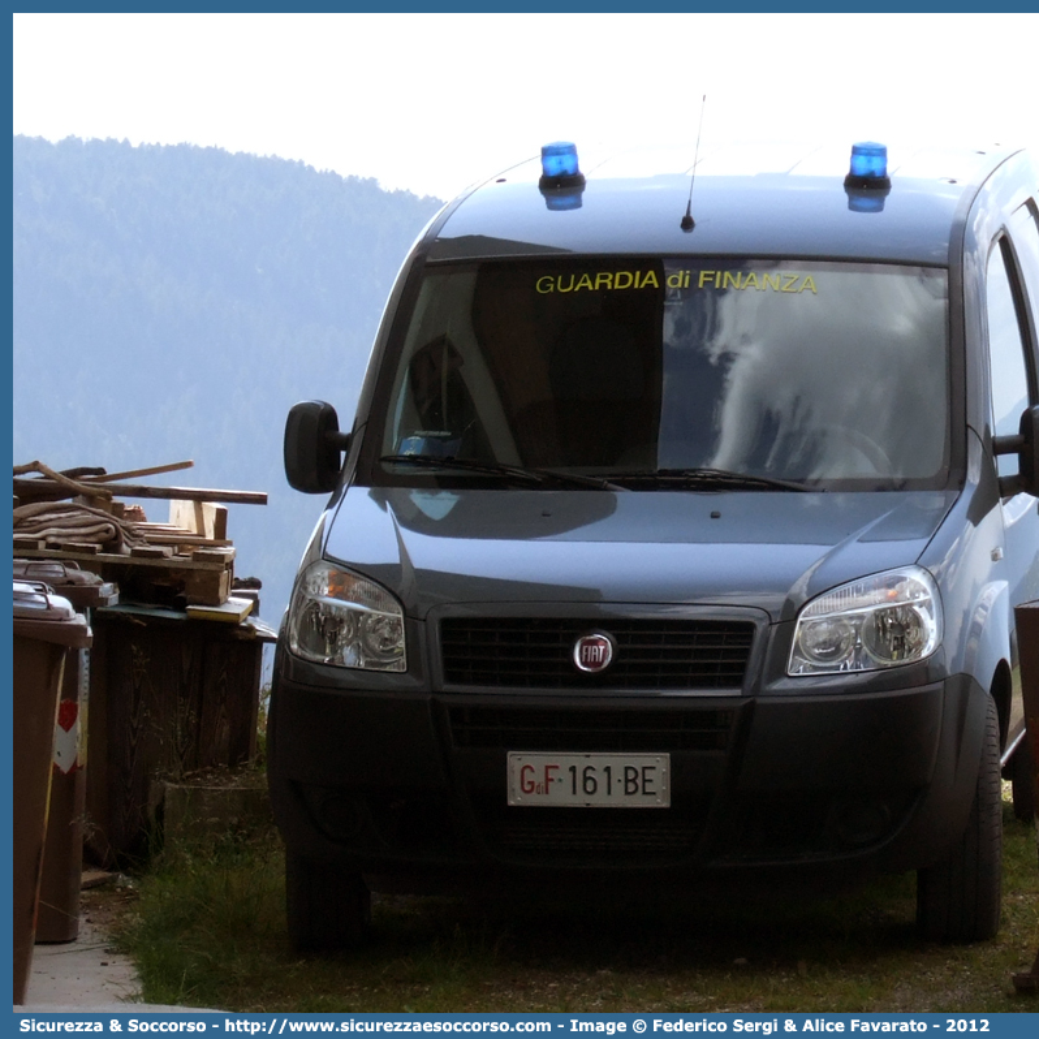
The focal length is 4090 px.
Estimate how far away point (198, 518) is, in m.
18.484
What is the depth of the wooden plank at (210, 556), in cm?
1640.6
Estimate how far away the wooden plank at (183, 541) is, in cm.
1678.1
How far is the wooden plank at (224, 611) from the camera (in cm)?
1631.2
